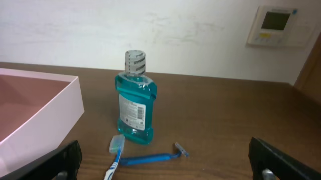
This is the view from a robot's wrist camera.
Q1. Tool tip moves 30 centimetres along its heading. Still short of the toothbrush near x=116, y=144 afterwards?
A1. no

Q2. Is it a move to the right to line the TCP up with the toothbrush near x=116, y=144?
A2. no

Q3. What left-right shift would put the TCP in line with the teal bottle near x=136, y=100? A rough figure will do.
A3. 4 centimetres left

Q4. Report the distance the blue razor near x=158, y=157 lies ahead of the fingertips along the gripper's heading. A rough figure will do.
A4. 14 centimetres

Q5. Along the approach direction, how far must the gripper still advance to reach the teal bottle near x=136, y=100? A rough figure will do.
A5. 16 centimetres

